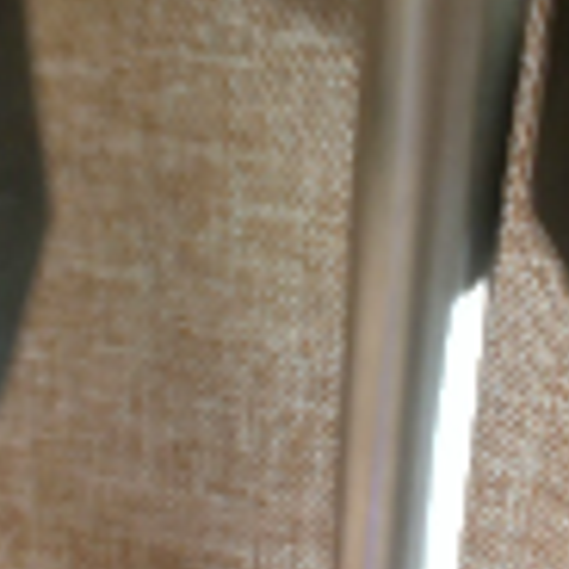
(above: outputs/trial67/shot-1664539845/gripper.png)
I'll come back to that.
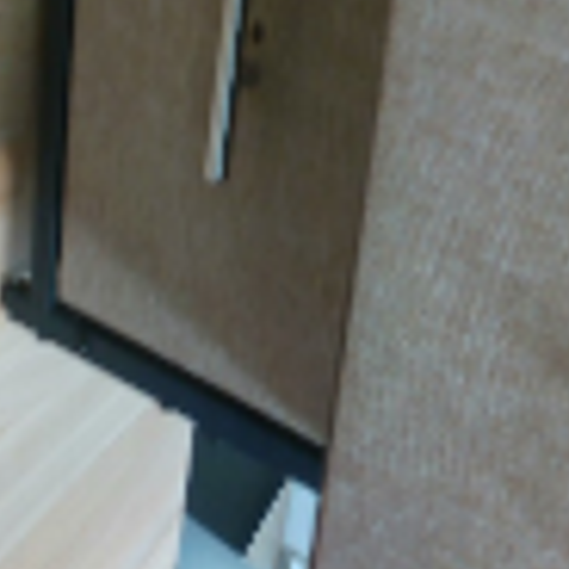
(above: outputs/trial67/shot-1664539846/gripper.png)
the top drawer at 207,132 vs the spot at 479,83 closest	The spot at 479,83.
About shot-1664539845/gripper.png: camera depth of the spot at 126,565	12 centimeters.
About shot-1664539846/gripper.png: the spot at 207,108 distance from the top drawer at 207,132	1 centimeter.
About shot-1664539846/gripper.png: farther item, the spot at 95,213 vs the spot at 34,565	The spot at 34,565.
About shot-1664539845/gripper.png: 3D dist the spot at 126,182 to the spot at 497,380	5 centimeters.
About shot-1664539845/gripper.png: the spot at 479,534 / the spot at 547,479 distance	1 centimeter.
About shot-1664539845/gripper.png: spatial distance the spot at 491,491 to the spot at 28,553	7 centimeters.
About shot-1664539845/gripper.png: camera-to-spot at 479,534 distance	11 centimeters.
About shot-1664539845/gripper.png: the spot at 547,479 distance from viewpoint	10 centimeters.
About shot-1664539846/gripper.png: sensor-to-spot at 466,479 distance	22 centimeters.
